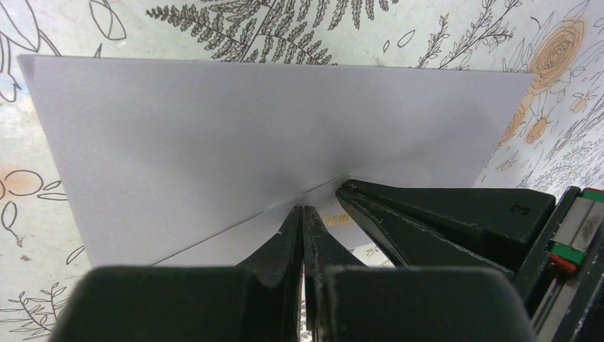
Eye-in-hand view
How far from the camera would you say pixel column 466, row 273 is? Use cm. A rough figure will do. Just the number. 3
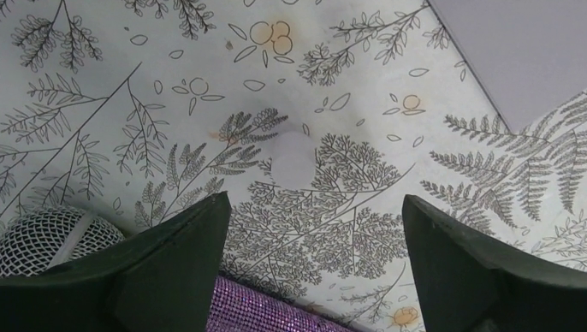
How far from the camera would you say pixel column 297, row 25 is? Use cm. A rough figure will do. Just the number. 15
